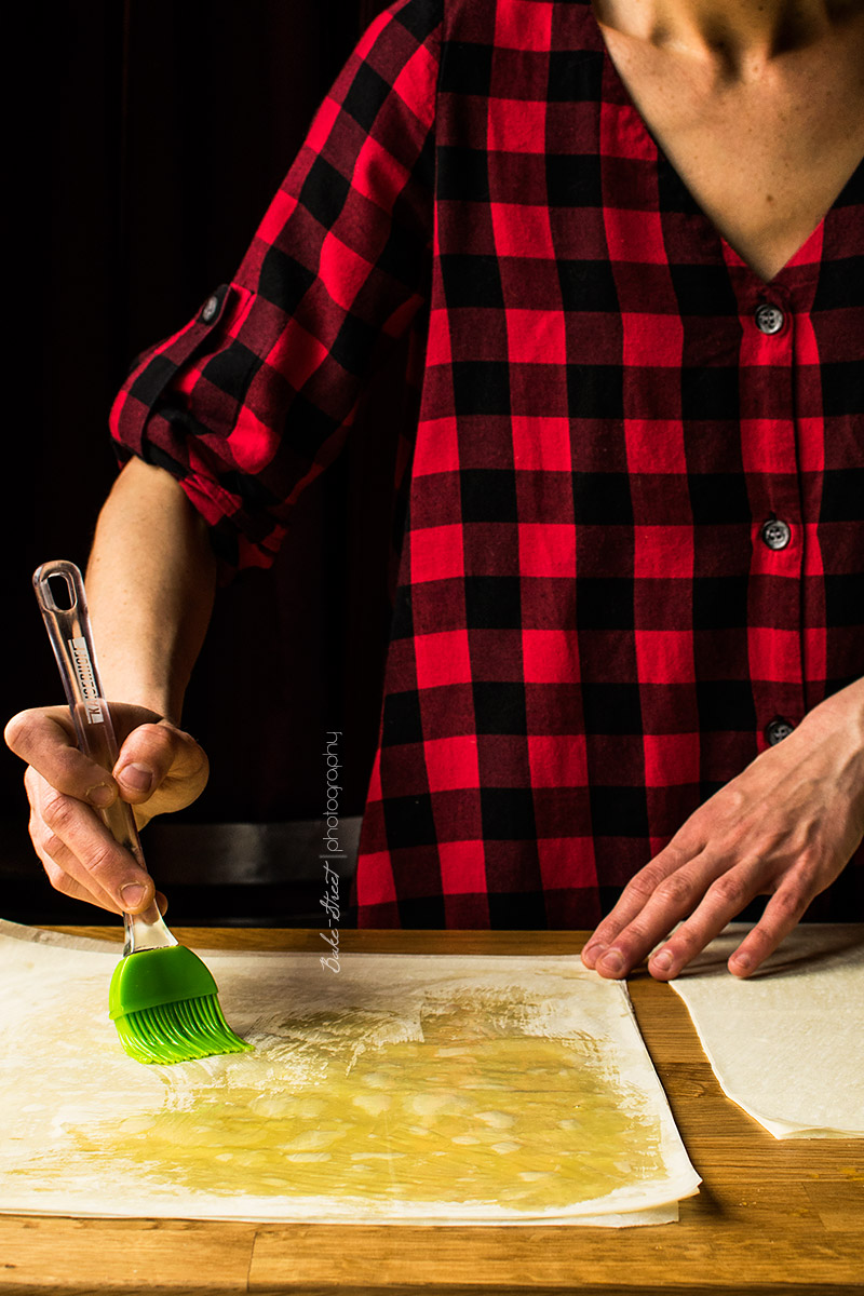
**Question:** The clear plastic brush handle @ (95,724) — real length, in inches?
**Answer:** 5.9 inches

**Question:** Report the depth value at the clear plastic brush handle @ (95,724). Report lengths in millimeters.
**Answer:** 652 millimeters

